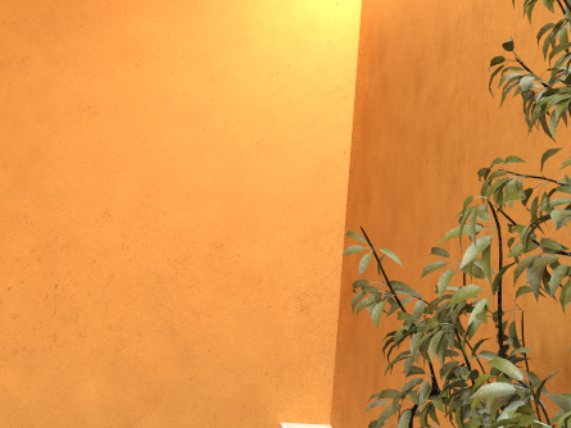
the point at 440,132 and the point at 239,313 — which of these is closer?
the point at 440,132

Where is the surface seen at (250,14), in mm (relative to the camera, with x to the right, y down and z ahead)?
(-168, -973, 5514)

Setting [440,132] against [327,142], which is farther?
[327,142]

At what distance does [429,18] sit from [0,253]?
2355 millimetres

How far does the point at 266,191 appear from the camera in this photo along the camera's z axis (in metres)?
5.58

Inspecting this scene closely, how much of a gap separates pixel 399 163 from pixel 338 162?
0.94 metres

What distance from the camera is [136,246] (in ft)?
18.0

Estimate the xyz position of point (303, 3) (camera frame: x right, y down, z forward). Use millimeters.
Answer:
(88, -1033, 5549)

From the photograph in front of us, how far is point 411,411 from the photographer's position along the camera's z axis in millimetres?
2821

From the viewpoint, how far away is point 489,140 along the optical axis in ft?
12.0

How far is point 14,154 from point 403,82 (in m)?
1.92

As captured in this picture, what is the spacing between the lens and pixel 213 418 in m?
5.62

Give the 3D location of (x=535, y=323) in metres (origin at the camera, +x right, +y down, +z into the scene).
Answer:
(0.68, 0.30, 3.21)

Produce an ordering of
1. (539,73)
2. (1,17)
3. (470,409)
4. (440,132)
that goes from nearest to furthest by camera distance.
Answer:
1. (470,409)
2. (539,73)
3. (440,132)
4. (1,17)

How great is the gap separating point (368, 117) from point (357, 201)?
41 cm

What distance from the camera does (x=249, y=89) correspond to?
5.54 meters

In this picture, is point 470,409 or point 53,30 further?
point 53,30

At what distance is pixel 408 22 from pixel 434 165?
774 mm

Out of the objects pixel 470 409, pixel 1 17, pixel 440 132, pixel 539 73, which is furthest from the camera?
pixel 1 17

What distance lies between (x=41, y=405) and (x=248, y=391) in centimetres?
101

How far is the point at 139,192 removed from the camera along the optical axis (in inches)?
216

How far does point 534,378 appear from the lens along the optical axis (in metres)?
2.56

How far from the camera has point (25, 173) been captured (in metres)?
5.39
